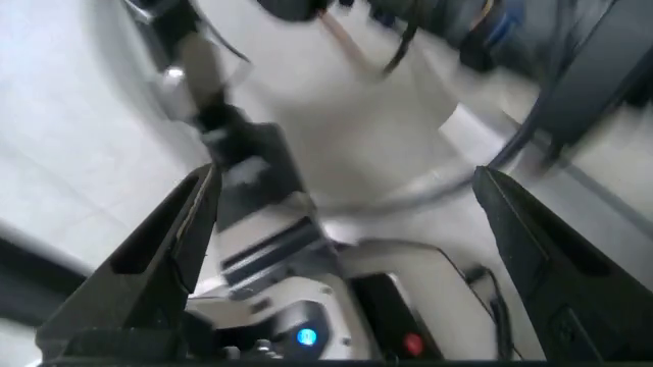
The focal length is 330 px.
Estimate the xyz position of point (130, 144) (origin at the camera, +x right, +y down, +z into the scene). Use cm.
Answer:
(-40.8, -8.1, 69.2)

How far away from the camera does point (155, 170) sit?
0.73 meters

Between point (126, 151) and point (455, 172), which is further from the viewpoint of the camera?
point (455, 172)

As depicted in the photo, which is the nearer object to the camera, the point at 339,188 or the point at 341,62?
the point at 341,62

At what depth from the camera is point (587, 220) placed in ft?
2.51

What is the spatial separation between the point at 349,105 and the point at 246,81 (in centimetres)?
23.2

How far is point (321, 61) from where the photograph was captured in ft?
2.23

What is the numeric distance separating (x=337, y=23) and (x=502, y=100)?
470 mm

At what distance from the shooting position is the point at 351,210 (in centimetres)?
102.8

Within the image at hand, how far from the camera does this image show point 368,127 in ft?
2.67

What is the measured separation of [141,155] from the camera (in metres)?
0.71

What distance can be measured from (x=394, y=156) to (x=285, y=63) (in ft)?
1.27

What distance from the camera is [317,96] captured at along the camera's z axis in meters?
0.73

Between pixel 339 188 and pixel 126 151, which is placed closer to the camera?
pixel 126 151

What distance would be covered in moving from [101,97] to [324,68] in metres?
0.44

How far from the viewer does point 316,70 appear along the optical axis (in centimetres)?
69.1

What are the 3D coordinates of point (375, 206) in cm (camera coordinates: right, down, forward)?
(15.6, 7.3, 103.4)

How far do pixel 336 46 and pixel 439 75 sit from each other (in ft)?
0.83

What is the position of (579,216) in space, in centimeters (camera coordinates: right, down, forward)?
(59.7, 8.0, 78.0)

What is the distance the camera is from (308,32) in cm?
64.3

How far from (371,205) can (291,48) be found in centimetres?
54.3
